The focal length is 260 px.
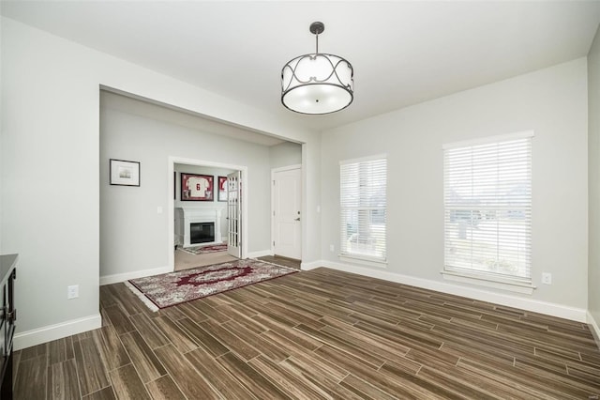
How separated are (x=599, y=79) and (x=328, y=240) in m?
3.99

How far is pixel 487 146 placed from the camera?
328 cm

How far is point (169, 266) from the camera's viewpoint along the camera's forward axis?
15.3 feet

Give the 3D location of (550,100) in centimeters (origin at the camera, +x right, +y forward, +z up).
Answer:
(280, 289, 110)

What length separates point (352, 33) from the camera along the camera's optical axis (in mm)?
2334

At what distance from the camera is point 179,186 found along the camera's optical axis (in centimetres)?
752

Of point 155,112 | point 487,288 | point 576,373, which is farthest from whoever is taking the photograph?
point 155,112

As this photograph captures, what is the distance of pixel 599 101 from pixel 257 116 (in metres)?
3.79

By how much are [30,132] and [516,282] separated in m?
5.20

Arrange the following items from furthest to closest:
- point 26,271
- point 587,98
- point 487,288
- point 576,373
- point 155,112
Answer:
point 155,112
point 487,288
point 587,98
point 26,271
point 576,373

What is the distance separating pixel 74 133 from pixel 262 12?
2085 millimetres

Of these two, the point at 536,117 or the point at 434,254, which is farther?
the point at 434,254

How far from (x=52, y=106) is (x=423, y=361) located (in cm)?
388

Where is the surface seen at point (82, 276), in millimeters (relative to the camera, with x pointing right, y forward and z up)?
(-2090, 2490, -736)

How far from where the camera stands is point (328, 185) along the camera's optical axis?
5.14 meters

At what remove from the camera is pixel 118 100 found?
3.75 meters

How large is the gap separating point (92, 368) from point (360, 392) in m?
1.97

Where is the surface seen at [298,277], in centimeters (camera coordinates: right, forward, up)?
(-2, 440, -132)

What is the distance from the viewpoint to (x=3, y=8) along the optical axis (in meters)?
2.07

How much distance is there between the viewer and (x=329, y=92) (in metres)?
2.04

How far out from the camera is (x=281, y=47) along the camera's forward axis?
255 cm

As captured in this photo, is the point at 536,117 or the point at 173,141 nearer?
the point at 536,117

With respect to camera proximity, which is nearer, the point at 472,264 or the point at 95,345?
the point at 95,345
